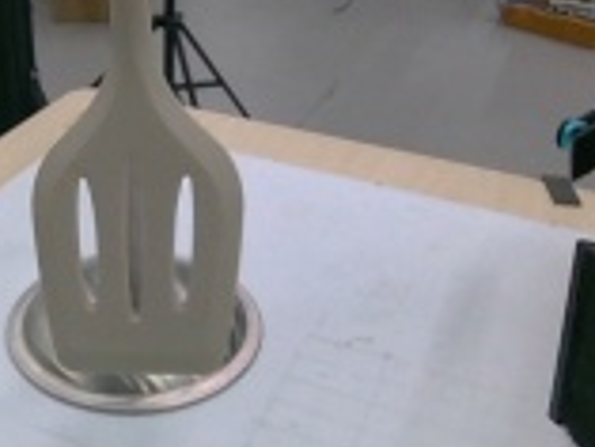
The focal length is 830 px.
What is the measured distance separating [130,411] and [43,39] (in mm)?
2414

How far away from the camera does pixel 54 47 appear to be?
2.545m

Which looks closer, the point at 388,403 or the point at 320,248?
the point at 388,403

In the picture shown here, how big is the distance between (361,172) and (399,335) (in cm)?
23.1

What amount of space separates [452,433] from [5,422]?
227mm

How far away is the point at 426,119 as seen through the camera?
90.21 inches

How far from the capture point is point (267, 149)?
2.360 feet

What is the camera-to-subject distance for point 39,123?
0.735 m

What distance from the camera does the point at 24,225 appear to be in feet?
1.824

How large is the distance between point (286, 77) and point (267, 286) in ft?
6.565

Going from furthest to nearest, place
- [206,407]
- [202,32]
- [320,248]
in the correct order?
1. [202,32]
2. [320,248]
3. [206,407]

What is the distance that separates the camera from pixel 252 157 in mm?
671

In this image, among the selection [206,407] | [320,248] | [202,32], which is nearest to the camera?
[206,407]

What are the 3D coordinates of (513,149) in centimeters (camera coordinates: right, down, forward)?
(52.4, -18.3, 216.5)

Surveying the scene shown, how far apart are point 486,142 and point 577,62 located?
722 millimetres

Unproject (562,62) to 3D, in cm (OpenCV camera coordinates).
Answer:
(79.8, -49.4, 270.3)

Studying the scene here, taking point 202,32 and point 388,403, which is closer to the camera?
point 388,403

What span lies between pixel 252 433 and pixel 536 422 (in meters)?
0.148

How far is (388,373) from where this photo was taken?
1.525 feet

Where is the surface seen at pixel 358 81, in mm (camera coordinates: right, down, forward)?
(165, -416, 2484)

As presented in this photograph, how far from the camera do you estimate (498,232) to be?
1.986ft

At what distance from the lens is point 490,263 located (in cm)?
57.2

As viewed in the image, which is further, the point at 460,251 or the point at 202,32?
the point at 202,32
